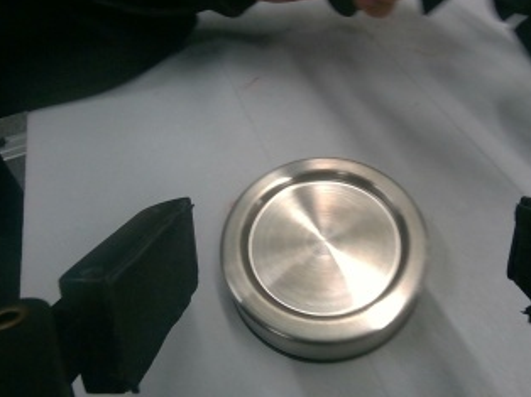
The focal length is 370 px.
The range from the camera to the steel lid is 12.8 cm.
The real width of the steel lid is roughly 6.7 cm.
